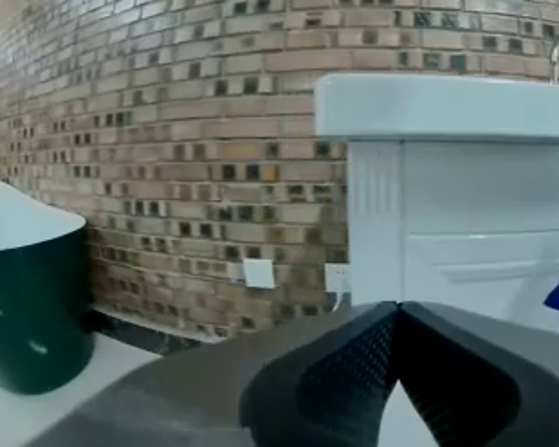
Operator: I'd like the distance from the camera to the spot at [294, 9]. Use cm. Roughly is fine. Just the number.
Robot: 61
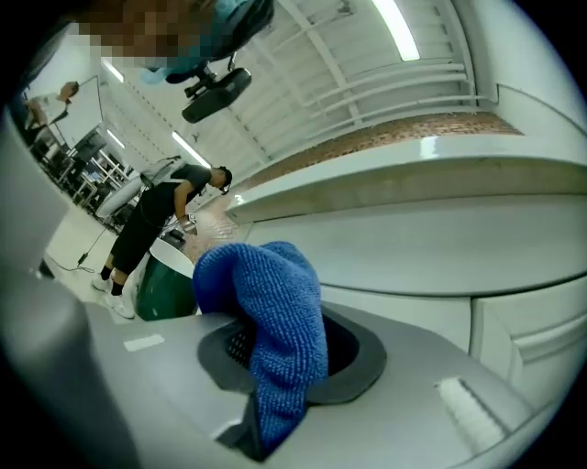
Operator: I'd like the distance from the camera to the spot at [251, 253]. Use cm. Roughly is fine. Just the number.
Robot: 7
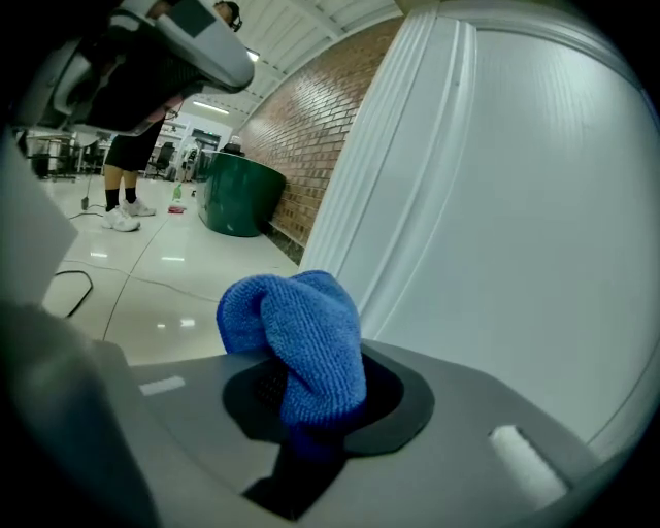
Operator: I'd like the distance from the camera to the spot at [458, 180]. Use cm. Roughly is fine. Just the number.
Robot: 7
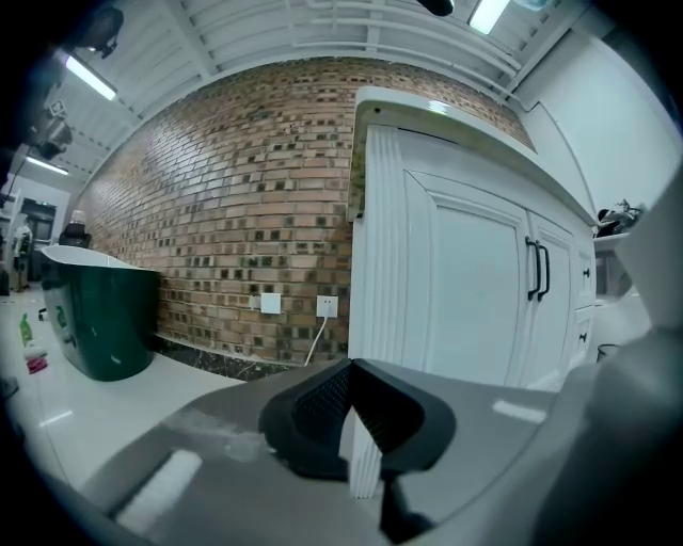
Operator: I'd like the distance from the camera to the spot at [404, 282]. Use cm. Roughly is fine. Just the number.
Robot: 19
